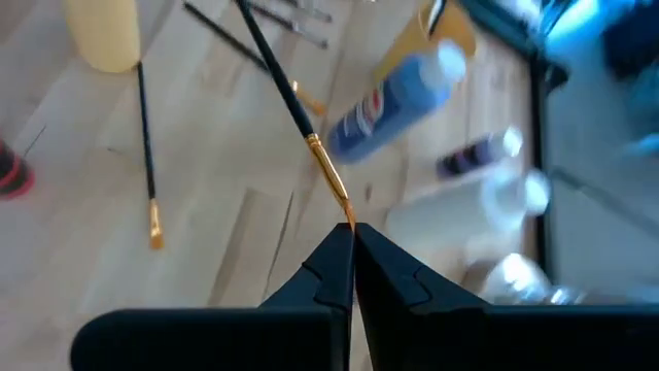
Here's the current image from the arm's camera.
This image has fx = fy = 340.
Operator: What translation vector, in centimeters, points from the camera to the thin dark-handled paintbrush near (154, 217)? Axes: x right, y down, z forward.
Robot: (-14.4, 2.9, 27.8)
